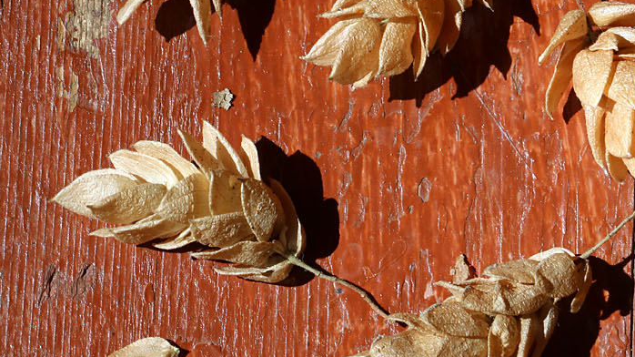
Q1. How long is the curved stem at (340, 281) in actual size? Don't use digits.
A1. Two centimetres

